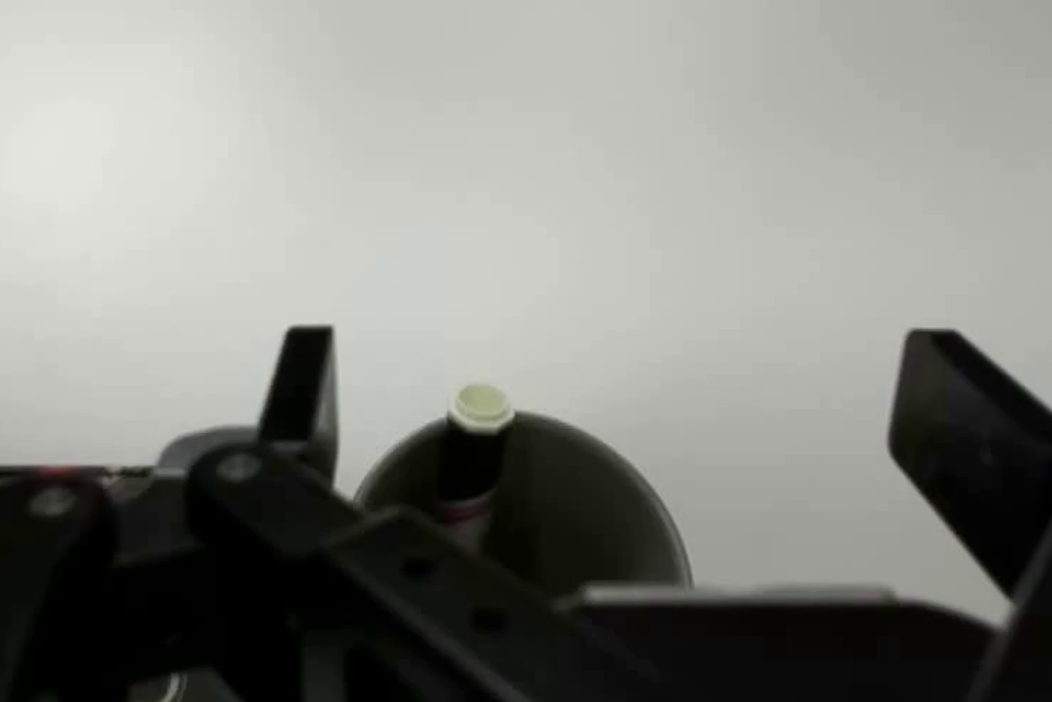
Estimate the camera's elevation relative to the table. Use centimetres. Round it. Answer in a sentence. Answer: The camera is at 36 cm.
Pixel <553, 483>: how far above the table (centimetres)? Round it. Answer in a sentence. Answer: It's 11 cm up.
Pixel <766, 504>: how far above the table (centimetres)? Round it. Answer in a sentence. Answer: Its height is 0 cm.
